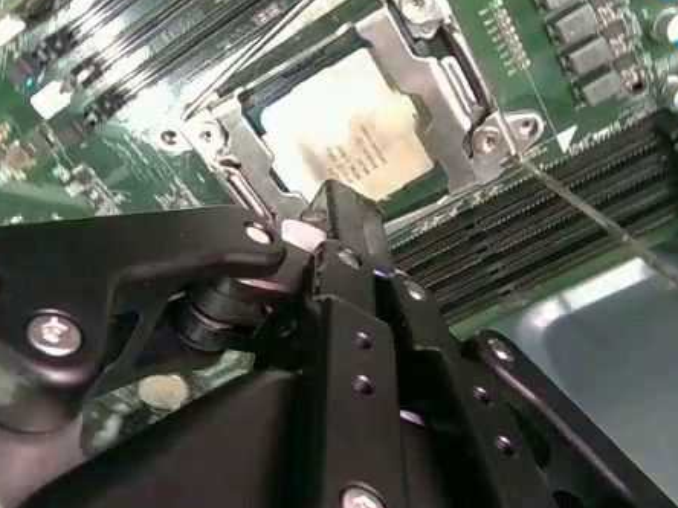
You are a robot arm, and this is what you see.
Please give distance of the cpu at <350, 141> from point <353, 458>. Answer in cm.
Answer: 12
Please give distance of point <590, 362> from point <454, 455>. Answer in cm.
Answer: 13
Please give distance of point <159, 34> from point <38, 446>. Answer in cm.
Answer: 13
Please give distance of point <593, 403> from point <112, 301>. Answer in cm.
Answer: 16
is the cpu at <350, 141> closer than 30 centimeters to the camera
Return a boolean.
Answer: True
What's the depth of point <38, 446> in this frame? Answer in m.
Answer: 0.07
